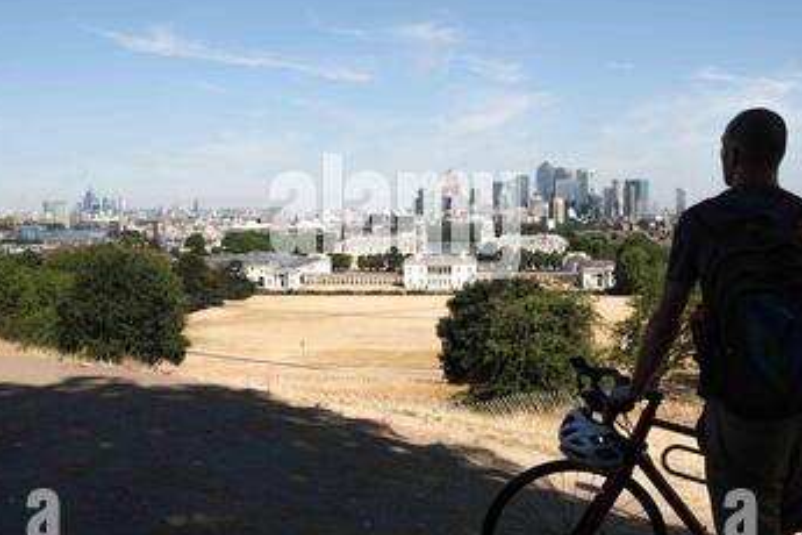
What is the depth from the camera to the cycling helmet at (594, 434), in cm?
389.9
